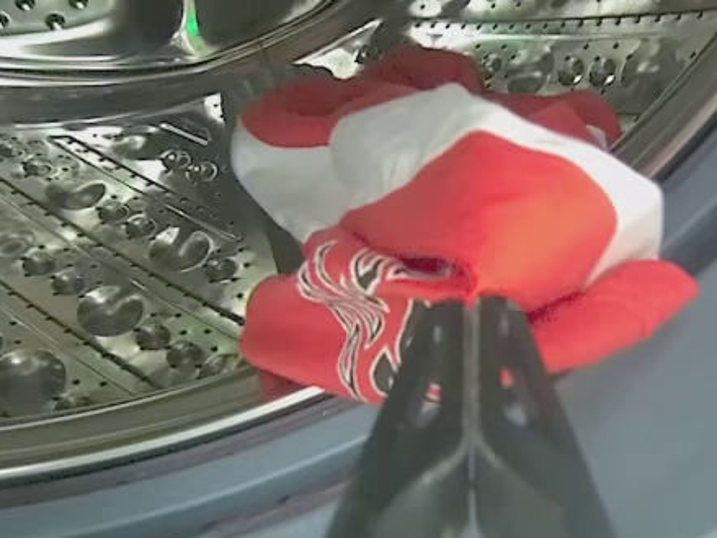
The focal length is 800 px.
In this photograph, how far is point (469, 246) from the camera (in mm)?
134

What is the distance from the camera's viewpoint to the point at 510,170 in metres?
0.14

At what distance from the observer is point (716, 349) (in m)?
0.19

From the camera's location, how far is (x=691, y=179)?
0.21m

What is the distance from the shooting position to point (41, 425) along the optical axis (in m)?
0.22

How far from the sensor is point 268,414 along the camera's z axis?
9.05 inches
